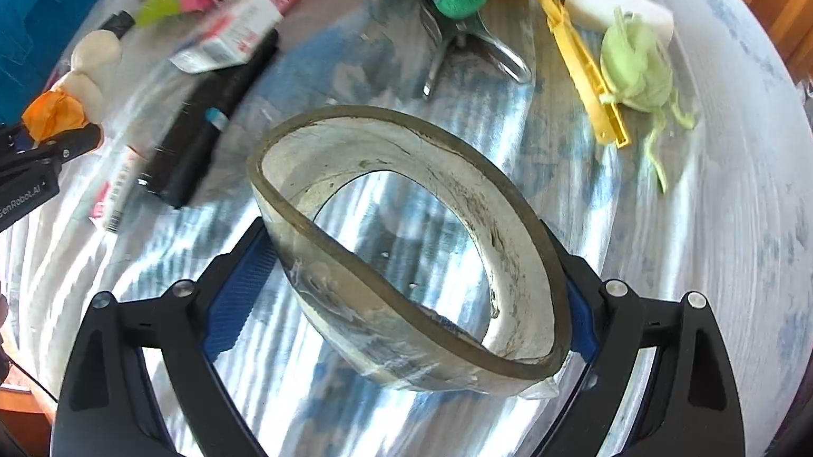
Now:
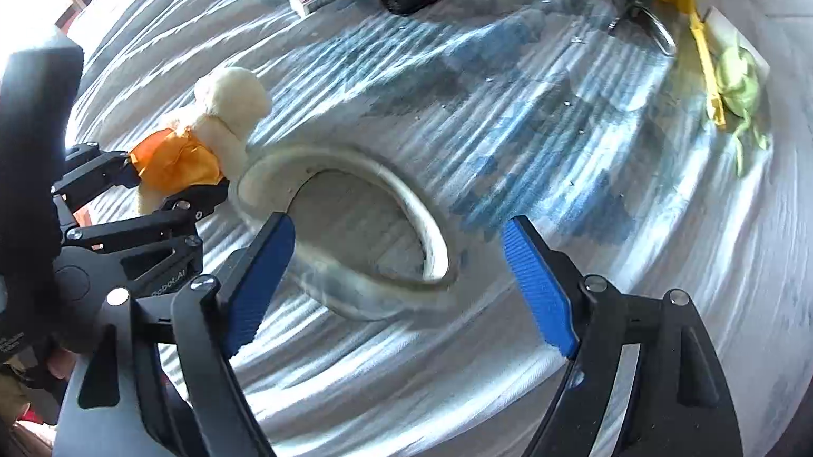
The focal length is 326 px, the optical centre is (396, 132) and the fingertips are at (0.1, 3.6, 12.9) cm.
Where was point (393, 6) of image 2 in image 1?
[170, 199]
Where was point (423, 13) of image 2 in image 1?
[201, 193]
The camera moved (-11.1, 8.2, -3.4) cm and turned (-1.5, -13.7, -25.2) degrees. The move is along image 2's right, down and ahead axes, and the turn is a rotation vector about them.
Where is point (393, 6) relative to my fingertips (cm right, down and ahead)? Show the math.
Match in image 1: (170, 199)
Lens distortion: too large to triangulate
Depth: about 24.6 cm
Right of the camera: about -0.2 cm
Down from the camera: about -10.0 cm
Offset = (right, down, depth) - fingertips = (-0.2, -10.0, 24.6) - (0.1, 3.6, 12.9) = (-0.3, -13.6, 11.7) cm
Between the fingers? no
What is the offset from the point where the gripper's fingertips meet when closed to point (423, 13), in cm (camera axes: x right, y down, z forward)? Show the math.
Match in image 1: (201, 193)
Lens distortion: too large to triangulate
Depth: about 25.0 cm
Right of the camera: about 2.2 cm
Down from the camera: about -9.6 cm
Offset = (right, down, depth) - fingertips = (2.2, -9.6, 25.0) - (0.1, 3.6, 12.9) = (2.1, -13.2, 12.1) cm
Between the fingers? no
